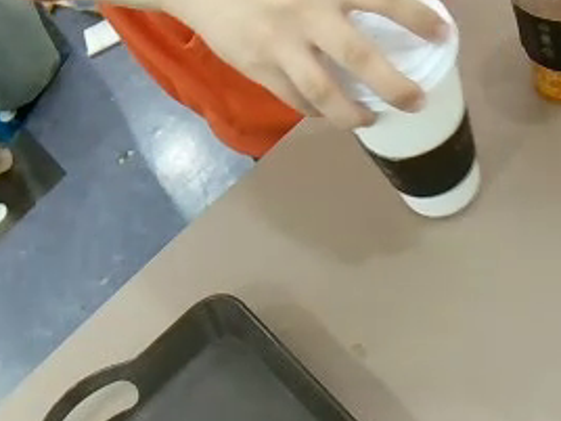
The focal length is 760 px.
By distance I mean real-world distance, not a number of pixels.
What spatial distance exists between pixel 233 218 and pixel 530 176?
0.776 ft

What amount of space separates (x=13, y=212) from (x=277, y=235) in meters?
1.593

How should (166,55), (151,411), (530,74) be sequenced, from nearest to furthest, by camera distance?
(151,411) → (530,74) → (166,55)

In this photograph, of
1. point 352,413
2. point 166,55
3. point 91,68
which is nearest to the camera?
point 352,413

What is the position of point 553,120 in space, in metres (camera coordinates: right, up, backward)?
(0.212, 0.071, -0.562)

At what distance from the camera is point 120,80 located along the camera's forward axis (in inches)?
82.83

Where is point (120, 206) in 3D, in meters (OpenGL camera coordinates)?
(-0.401, 0.012, -1.874)

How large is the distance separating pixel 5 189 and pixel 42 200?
0.166 meters

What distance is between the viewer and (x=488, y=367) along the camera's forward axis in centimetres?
48.3

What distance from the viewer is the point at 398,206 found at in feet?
1.868

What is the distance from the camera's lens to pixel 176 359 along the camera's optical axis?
55.2 cm

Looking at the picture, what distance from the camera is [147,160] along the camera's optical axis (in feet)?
6.293

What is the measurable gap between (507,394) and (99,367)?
0.313m

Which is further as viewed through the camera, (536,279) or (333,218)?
(333,218)

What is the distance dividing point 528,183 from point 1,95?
188.8 centimetres

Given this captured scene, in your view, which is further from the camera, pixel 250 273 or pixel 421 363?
pixel 250 273

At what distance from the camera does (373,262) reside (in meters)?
0.552

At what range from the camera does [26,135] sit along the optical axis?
7.023 ft

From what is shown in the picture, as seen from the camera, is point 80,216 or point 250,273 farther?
point 80,216

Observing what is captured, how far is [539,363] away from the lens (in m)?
0.473

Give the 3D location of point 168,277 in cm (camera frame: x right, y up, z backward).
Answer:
(-9.0, -5.3, -60.4)

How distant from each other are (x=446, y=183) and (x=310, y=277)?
0.421ft

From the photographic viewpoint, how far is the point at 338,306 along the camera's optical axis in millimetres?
543
